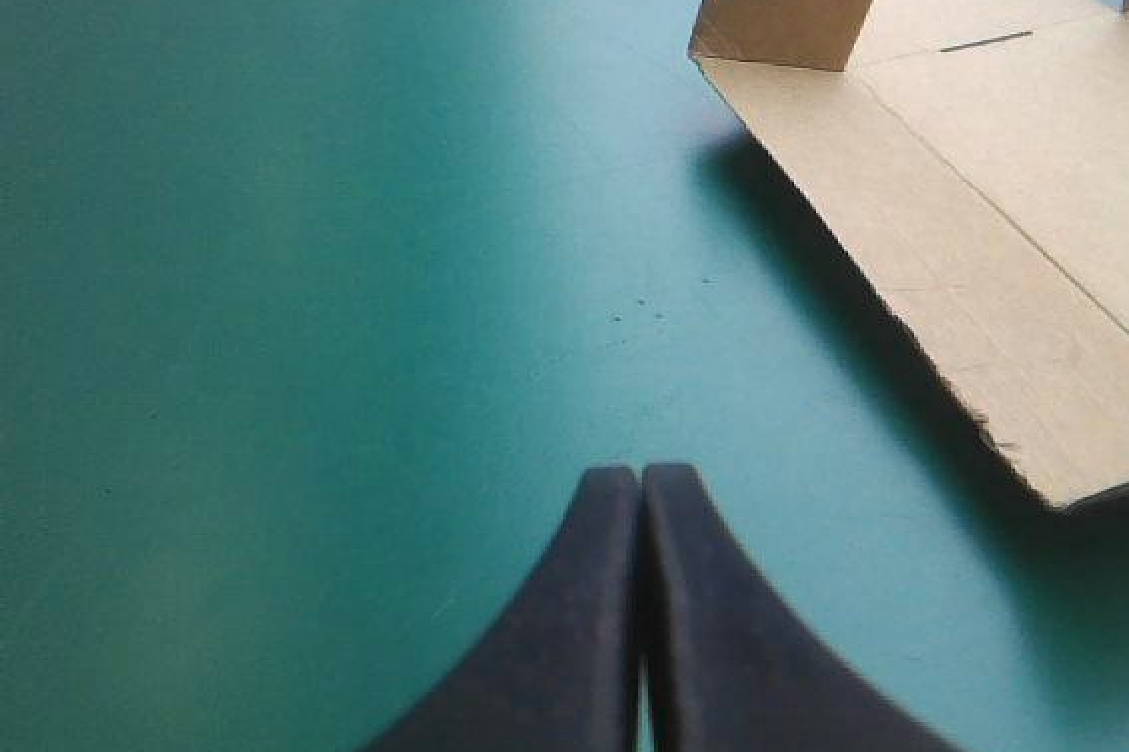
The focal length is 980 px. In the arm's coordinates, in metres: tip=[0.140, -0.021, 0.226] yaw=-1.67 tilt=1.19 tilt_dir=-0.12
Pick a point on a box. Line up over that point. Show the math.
Box: at (1036, 186)
Going straight down, the gripper lands: below the picture
Offset right in the picture ≈ 0.181 m
Offset up in the picture ≈ 0.270 m
Picture right, in the arm's axes = (cos(yaw), sin(yaw)) = (cos(-1.67), sin(-1.67)) = (-0.099, -0.995)
Picture up, in the arm's axes = (-sin(yaw), cos(yaw)) = (0.995, -0.099)
Move = offset right × picture right + offset up × picture up = 0.181 × (-0.099, -0.995) + 0.270 × (0.995, -0.099) = (0.251, -0.207) m
Goal = tip + move = (0.140, -0.021) + (0.251, -0.207) = (0.391, -0.228) m
Distance to move = √(0.251² + (-0.207)²) = 0.325 m
Already lined up (within 0.02 m)? 0.325 ≥ 0.02, so no
